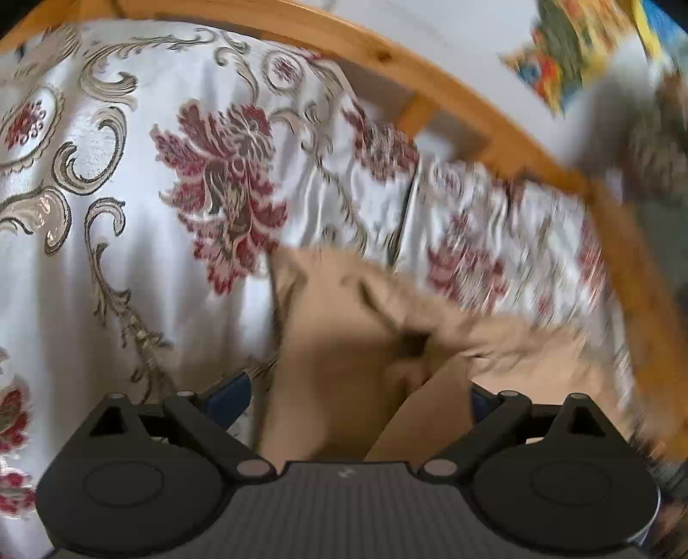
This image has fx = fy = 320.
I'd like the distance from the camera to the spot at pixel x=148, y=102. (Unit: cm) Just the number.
16.6

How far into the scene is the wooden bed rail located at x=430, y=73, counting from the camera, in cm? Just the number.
39.0

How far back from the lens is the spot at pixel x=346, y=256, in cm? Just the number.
30.8

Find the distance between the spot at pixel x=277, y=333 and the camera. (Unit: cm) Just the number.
24.6

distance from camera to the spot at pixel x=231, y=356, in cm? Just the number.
20.7

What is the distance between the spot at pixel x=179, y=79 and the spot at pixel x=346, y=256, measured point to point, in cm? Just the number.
22.7

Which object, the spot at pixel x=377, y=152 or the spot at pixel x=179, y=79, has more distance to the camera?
spot at pixel x=377, y=152

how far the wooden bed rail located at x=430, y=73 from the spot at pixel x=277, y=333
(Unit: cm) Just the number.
44.0

